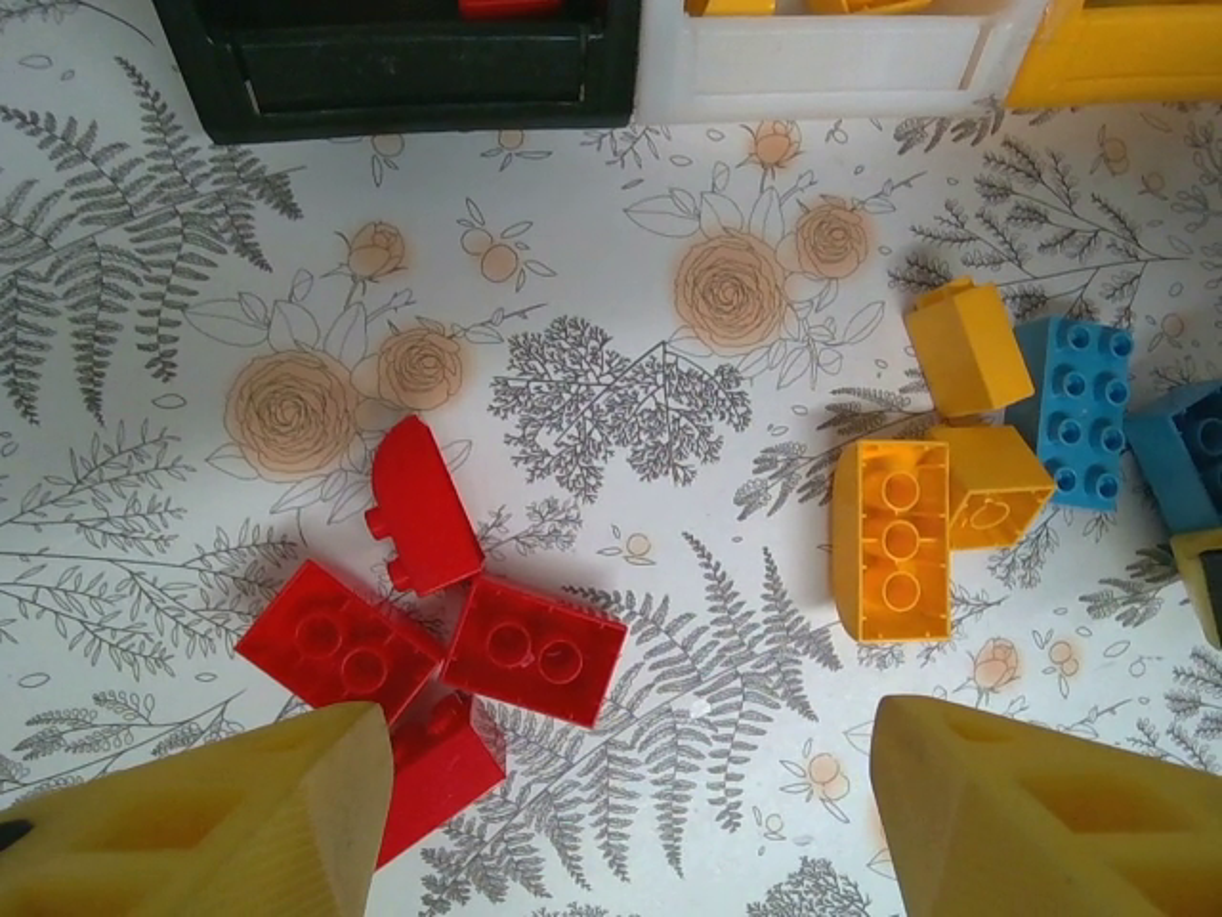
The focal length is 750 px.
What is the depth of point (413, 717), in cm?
22.9
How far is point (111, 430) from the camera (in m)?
0.22
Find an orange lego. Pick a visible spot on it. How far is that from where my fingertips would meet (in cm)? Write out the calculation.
Where the fingertips would meet: pixel (631, 731), depth: about 9.4 cm
Orange lego: pixel (892, 541), depth: about 24.0 cm
Ahead = object depth - fingertip depth = 24.0 - 9.4 = 14.6 cm
Right of the fingertips: about 8.7 cm
Down from the fingertips: about -0.8 cm
Total distance = sqrt(ahead^2 + right^2 + down^2) = sqrt(14.6^2 + 8.7^2 + (-0.8)^2) = 17.0 cm
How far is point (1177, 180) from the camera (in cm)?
28.1
